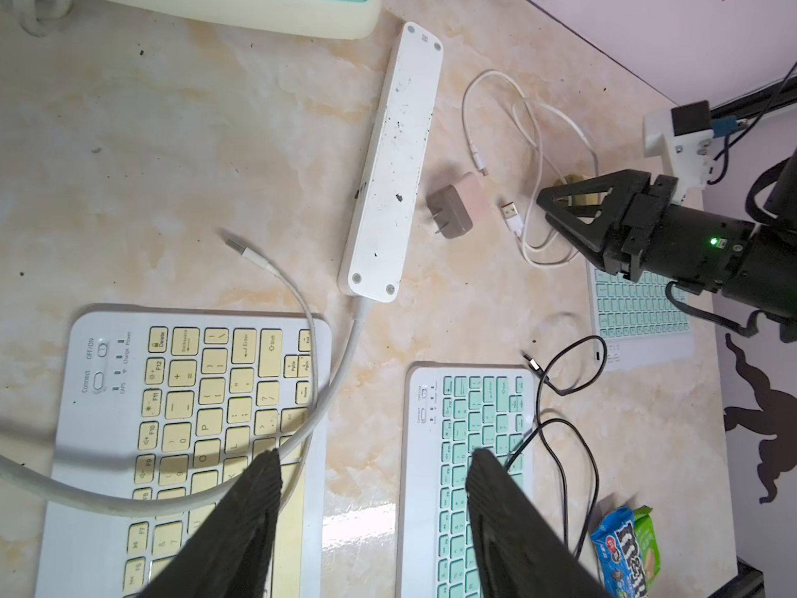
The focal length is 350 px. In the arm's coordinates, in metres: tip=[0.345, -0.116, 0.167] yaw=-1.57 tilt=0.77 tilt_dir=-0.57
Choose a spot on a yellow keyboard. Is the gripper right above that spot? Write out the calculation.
Yellow keyboard: pixel (188, 388)
Going straight down, the gripper lands at: (263, 393)
Gap right in the picture ≈ -0.044 m
Gap up in the picture ≈ 0.006 m
Picture right, in the arm's axes = (cos(yaw), sin(yaw)) = (cos(-1.57), sin(-1.57)) = (0.001, -1.000)
Picture up, in the arm's axes = (-sin(yaw), cos(yaw)) = (1.000, 0.001)
Move = gap right × picture right + gap up × picture up = -0.044 × (0.001, -1.000) + 0.006 × (1.000, 0.001) = (0.006, 0.044) m
Target = tip + move = (0.345, -0.116) + (0.006, 0.044) = (0.351, -0.072) m
Length of the move = √(0.006² + 0.044²) = 0.044 m
Lined up (within 0.02 m)? 0.044 ≥ 0.02, so no
